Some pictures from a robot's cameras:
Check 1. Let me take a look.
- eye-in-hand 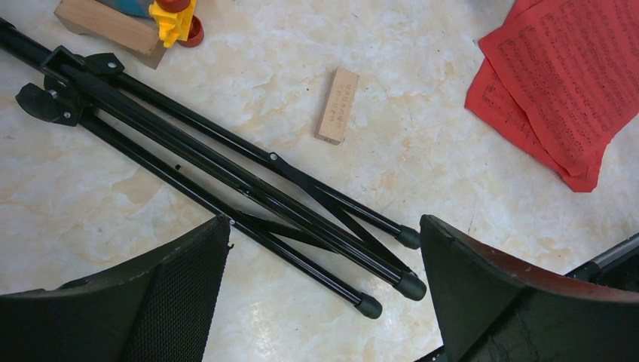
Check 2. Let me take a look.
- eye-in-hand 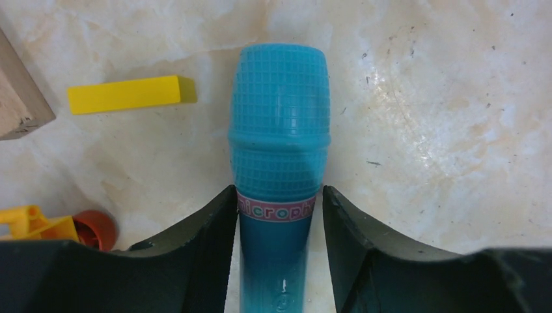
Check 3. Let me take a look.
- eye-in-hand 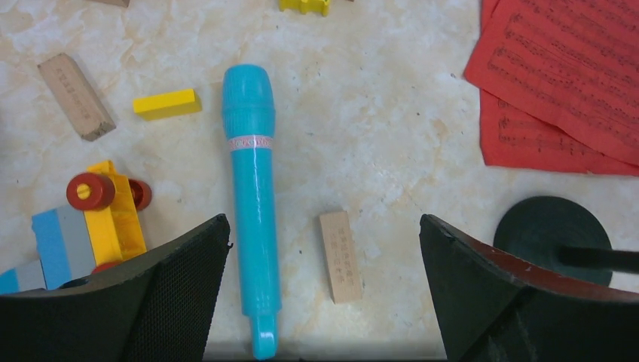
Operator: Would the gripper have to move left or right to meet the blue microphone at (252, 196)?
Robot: left
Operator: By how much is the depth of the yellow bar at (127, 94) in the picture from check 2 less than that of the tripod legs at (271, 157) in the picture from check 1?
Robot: 16.1 cm
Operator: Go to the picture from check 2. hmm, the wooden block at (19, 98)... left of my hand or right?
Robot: left
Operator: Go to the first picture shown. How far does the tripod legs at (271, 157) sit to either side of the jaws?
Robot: 4.6 cm to the left
